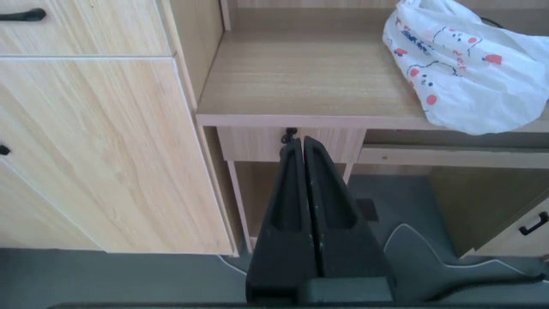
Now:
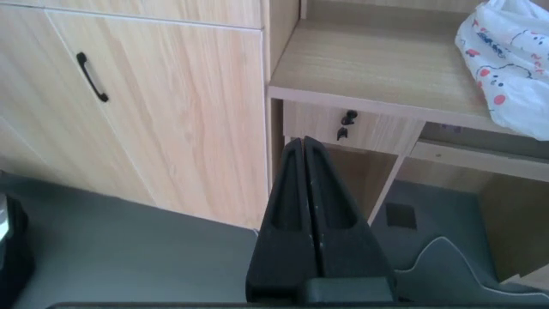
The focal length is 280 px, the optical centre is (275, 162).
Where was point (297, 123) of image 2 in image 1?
[236, 147]
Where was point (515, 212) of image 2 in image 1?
[462, 190]
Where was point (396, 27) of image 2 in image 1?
[325, 29]
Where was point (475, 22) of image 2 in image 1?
[398, 20]
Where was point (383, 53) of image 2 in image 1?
[315, 60]
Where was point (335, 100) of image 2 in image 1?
[272, 120]
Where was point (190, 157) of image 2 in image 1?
[128, 197]
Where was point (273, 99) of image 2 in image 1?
[205, 127]
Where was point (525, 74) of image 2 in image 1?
[450, 71]
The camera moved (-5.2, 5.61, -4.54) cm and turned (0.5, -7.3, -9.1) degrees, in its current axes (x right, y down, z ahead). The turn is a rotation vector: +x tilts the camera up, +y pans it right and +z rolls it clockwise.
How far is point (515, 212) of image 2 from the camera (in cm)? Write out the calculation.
Match in image 1: (462, 190)
Lens distortion: small
Corrected for the turn = (462, 190) rotated by (-0.5, 7.3, 9.1) degrees = (511, 231)
Disparity in y = 231 - 212 = 19 px
Pixels from centre = 231 - 162 = 69 px
Depth = (focal length × move down - pixels from centre × move ahead) / disparity = (280 × 5.61 - 69 × (-4.54)) / 19 = (1570.8 - (-313.26)) / 19 = 1884.06 / 19 = 99.2 cm
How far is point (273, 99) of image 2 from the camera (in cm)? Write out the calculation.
Match in image 1: (205, 127)
Lens distortion: small
Corrected for the turn = (205, 127) rotated by (-0.5, 7.3, 9.1) degrees = (248, 123)
Disparity in x = 248 - 273 = -25 px
Pixels from centre = 248 - 275 = -27 px
Depth = (focal length × move right - pixels from centre × move ahead) / disparity = (280 × (-5.2) - (-27) × (-4.54)) / (-25) = (-1456 - 122.58) / (-25) = -1578.58 / (-25) = 63.1 cm
